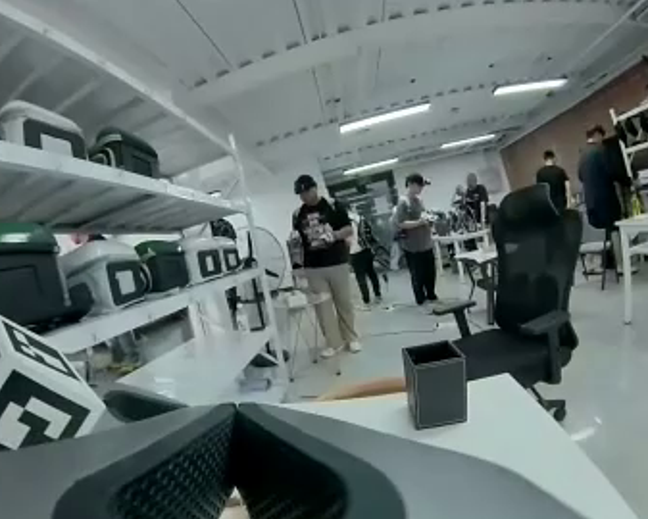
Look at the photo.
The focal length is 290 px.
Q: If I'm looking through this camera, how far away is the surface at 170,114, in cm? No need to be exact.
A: The distance from the camera to the surface at 170,114 is 107 cm.
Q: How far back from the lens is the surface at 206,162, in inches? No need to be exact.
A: In this image, the depth of the surface at 206,162 is roughly 71 in.
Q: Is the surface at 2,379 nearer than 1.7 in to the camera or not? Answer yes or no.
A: No
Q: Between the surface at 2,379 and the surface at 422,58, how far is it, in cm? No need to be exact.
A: The distance from the surface at 422,58 to the surface at 2,379 is 377 cm.
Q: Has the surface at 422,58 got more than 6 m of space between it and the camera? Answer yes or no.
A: No
